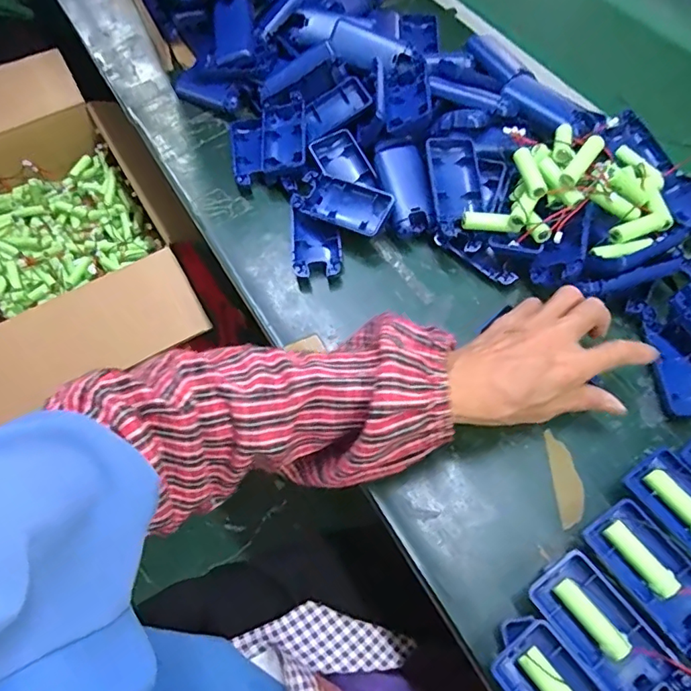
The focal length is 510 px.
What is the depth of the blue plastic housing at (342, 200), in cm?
47.1
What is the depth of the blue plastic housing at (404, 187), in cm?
46.8
